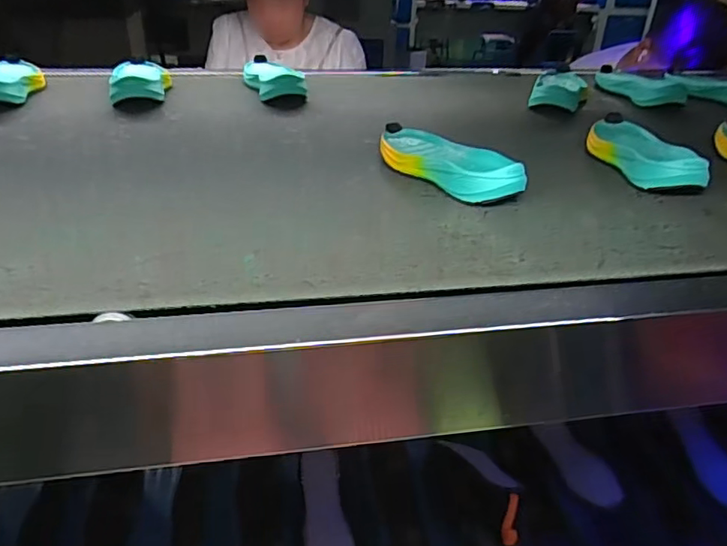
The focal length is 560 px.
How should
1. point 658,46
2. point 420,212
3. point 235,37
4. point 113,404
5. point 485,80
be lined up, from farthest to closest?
point 235,37 > point 658,46 > point 485,80 > point 113,404 > point 420,212

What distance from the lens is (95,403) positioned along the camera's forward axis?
0.703 metres

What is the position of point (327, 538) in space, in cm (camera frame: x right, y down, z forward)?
(-4.6, 34.0, 72.0)

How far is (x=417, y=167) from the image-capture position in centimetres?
59.0

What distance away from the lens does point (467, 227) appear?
1.674 feet

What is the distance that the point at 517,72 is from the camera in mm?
1036

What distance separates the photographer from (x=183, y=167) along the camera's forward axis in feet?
1.994

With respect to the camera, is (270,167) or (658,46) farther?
(658,46)

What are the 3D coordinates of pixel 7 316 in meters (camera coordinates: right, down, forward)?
(-0.237, 0.029, 0.375)

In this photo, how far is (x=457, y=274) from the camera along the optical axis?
0.436 meters

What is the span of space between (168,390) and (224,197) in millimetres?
327

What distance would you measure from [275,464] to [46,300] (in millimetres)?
486

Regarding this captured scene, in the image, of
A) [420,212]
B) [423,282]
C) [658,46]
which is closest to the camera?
[423,282]

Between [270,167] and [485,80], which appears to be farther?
[485,80]

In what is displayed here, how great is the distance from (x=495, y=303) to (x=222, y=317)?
192 millimetres

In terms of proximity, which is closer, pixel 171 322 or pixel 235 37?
pixel 171 322

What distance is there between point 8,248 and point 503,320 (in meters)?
0.389

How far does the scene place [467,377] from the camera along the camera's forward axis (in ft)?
2.586

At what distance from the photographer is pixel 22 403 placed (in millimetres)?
656

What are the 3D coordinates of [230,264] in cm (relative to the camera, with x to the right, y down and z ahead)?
(-10.3, -0.6, 43.7)

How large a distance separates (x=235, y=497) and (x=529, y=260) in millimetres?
558

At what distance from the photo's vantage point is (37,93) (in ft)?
2.741

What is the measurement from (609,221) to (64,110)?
0.717m
